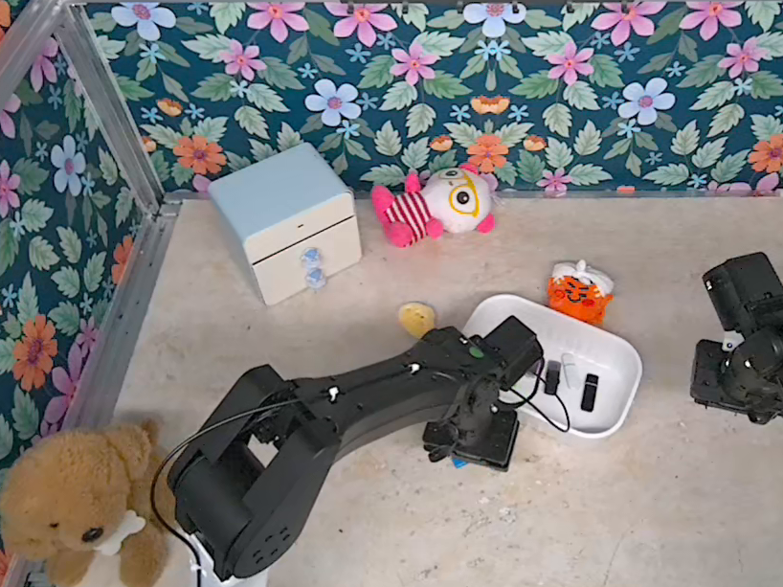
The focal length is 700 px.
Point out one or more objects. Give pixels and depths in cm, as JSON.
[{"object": "white pink fish plush", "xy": [433, 204], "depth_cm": 112.6}, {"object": "brown teddy bear", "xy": [71, 497], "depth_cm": 70.0}, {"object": "orange tiger plush pouch", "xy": [582, 290], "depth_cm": 103.4}]
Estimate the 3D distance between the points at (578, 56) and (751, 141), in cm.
35.1
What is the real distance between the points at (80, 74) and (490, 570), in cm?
90.3
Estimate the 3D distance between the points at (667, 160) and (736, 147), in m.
0.113
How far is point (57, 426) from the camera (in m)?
1.006
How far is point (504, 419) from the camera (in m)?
0.829
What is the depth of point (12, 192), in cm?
91.0
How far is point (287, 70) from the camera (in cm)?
107.3
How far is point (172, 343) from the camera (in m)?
1.043
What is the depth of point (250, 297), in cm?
108.8
